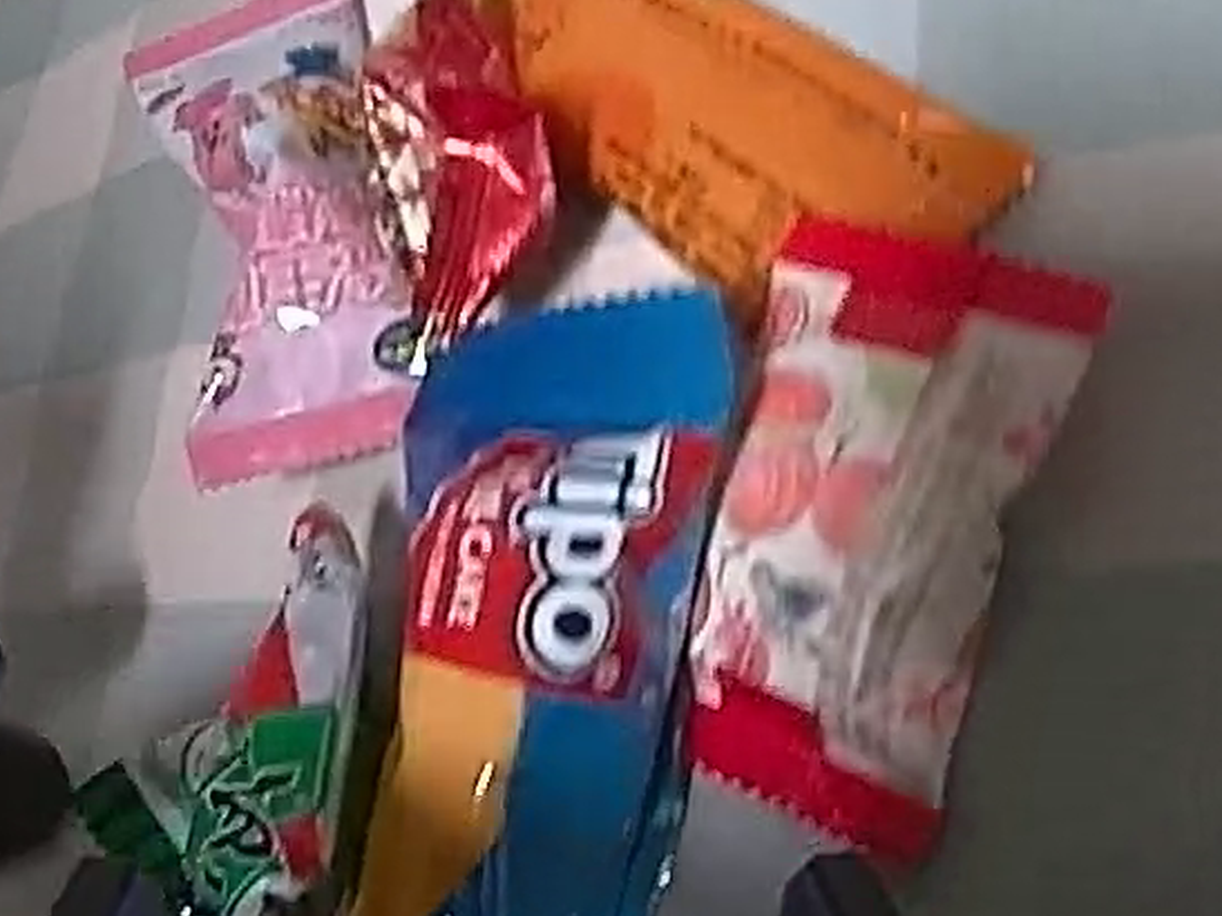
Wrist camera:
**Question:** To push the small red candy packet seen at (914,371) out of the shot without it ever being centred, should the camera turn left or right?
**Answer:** left

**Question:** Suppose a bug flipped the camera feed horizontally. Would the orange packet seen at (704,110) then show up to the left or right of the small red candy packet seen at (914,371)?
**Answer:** right

